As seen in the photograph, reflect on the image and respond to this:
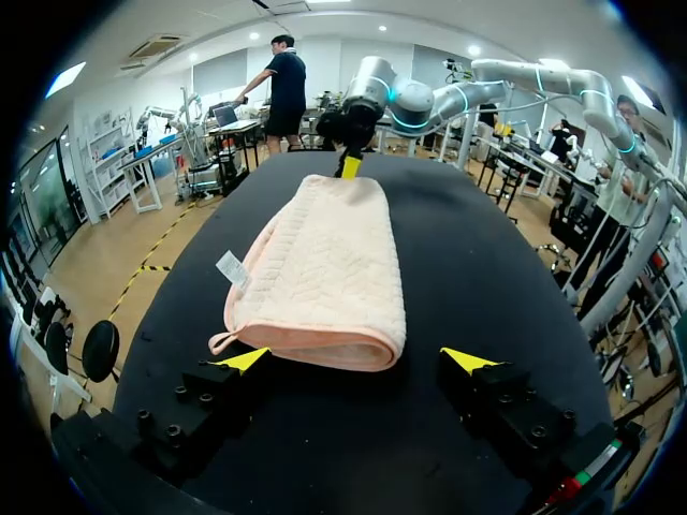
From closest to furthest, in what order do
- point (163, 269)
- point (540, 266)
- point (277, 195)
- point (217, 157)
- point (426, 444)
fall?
point (426, 444)
point (540, 266)
point (277, 195)
point (163, 269)
point (217, 157)

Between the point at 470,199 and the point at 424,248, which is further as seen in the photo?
the point at 470,199

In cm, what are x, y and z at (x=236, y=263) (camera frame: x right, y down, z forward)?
(-13.1, -0.3, 23.4)

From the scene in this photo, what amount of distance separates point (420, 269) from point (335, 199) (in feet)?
0.570

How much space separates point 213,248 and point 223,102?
4.079m

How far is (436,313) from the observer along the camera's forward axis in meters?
0.252

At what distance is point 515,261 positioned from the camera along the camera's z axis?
33.7 cm

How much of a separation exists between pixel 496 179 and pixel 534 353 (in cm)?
362.2

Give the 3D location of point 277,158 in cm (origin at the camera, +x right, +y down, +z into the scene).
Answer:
(-24.5, -35.0, 65.4)

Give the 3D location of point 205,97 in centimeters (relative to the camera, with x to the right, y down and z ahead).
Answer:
(-256.9, -295.2, 250.3)

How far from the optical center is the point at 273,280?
22.5 cm

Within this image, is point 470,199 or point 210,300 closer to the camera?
point 210,300

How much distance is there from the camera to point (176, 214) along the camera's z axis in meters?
1.702

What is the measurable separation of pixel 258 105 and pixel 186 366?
3.991 m

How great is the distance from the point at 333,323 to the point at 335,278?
59 millimetres

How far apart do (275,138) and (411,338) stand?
72.21 inches

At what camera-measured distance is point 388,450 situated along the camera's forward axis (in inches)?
5.62

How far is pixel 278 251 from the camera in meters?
0.260

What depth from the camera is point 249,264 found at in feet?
0.906

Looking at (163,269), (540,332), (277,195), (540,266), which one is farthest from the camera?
(163,269)

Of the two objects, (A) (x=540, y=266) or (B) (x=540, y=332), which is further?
(A) (x=540, y=266)

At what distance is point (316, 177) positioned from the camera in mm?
401

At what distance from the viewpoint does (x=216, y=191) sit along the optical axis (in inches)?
75.59
